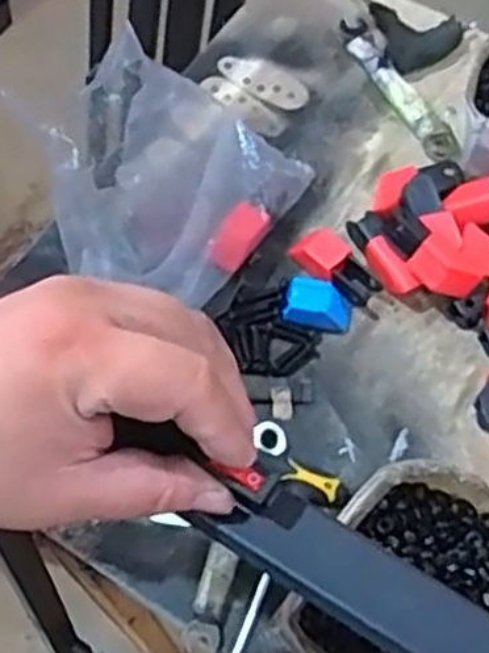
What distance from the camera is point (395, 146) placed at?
0.849 metres

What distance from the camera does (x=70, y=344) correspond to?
0.976 feet

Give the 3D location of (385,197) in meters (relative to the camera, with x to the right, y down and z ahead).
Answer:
(0.121, -0.110, 0.794)

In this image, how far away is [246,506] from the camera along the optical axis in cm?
34.4

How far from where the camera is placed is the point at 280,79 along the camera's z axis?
0.892m

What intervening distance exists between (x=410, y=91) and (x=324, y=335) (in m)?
0.263

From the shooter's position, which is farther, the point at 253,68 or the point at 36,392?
the point at 253,68

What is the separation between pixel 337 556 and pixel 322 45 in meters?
0.672

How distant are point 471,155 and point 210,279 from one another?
0.246m

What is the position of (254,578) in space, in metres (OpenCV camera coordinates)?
(0.007, 0.183, 0.660)

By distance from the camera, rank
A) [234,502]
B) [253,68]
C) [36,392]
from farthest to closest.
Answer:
[253,68]
[234,502]
[36,392]

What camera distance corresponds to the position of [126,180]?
32.65 inches

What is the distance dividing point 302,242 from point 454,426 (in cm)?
19.6

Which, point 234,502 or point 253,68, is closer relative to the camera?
point 234,502

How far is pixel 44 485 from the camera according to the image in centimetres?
31.1

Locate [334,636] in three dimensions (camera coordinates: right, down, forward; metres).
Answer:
(0.060, 0.206, 0.604)

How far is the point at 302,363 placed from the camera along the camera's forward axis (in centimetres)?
74.6

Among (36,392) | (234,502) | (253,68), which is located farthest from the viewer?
(253,68)

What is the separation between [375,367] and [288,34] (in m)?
0.370

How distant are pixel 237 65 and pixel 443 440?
0.420 m

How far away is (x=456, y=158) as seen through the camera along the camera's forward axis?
82.1 cm

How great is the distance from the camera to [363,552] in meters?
0.351
